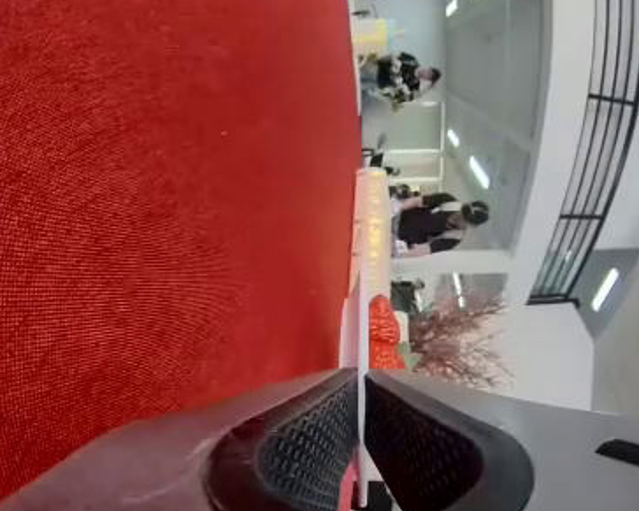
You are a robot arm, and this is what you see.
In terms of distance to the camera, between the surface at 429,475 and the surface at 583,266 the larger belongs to the surface at 583,266.
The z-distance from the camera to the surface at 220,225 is 0.10m.
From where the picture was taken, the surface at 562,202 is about 2.33m away.
